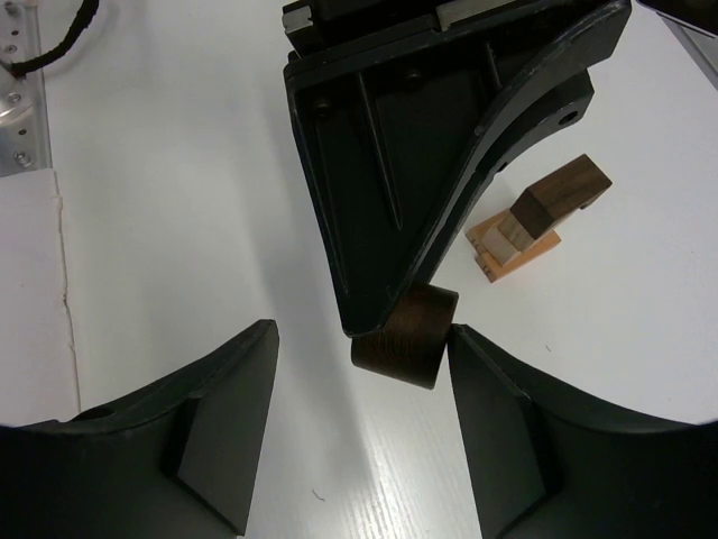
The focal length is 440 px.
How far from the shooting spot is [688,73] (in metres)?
0.52

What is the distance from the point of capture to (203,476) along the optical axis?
8.8 centimetres

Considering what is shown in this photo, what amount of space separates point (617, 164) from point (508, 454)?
1.473ft

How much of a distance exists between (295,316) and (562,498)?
0.961 ft

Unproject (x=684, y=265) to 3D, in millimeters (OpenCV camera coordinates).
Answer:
(298, -9, 409)

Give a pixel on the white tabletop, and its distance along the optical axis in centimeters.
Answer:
(167, 170), 38.5 centimeters

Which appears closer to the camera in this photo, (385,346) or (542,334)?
(385,346)

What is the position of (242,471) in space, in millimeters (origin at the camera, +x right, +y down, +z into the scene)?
(-33, 52, 115)

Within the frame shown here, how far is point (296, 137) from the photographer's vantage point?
140 mm

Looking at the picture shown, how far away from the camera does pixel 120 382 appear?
1.027ft

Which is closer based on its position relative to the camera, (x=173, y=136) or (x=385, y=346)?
(x=385, y=346)

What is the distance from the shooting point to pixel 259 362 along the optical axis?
5.21 inches

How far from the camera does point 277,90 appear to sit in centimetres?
43.4

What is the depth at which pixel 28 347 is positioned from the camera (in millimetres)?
311

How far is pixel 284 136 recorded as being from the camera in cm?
41.3

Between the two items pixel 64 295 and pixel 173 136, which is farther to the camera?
pixel 173 136

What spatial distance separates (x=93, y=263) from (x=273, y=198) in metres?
0.15

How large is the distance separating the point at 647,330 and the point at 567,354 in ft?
0.27
